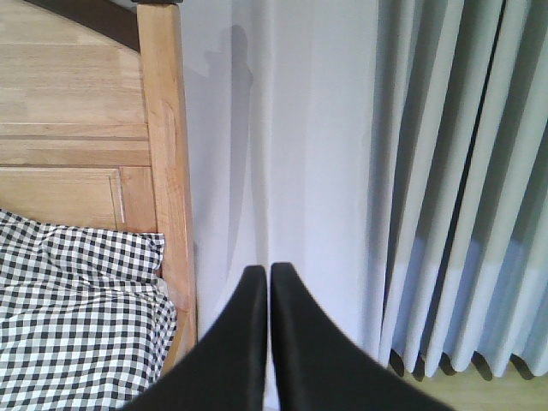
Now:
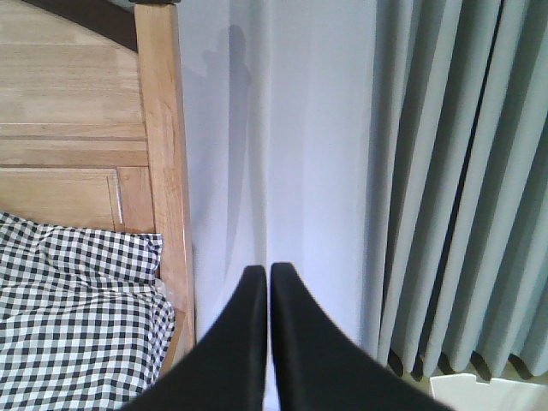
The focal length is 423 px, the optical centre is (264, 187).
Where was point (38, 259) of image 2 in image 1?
[41, 258]
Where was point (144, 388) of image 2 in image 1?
[146, 387]
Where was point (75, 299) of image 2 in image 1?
[78, 298]
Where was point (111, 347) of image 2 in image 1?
[114, 346]
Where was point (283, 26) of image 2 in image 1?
[285, 26]
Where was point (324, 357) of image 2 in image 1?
on the gripper
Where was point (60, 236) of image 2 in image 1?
[62, 236]
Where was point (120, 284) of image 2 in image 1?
[122, 284]
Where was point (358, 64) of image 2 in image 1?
[360, 64]
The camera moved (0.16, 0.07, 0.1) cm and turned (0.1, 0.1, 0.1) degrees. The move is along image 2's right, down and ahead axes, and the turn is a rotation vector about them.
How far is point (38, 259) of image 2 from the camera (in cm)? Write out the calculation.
In image 1: (41, 258)
Lens distortion: small
Corrected for the turn = (41, 258) rotated by (-0.1, -0.1, -0.1) degrees = (40, 259)
Parallax in x = 40 - 38 = 2 px, too small to triangulate
Depth by eye ≈ 79.8 cm
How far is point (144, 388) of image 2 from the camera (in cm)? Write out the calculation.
In image 1: (146, 387)
Lens distortion: small
Corrected for the turn = (146, 387) rotated by (-0.1, -0.1, -0.1) degrees = (145, 388)
Parallax in x = 145 - 144 = 1 px, too small to triangulate
Depth by eye ≈ 64.2 cm
